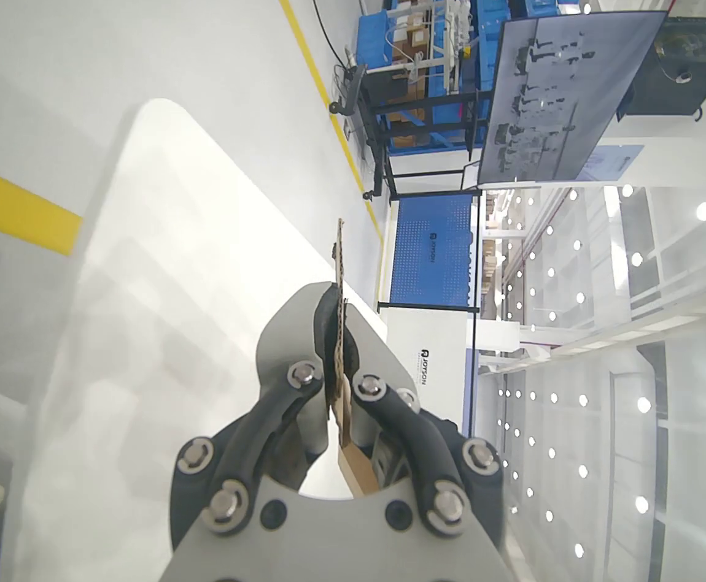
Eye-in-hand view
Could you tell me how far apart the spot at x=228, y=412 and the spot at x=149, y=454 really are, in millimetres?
Straight line: 84 mm.
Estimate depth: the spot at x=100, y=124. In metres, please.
That's 0.666 m.
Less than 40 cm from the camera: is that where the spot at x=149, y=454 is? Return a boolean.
True
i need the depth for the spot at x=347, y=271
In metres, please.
2.572 m, roughly.
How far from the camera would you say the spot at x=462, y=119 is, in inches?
The camera is 93.1 in from the spot at x=462, y=119.
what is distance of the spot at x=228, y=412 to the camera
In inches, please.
Somewhere near 10.5 in.
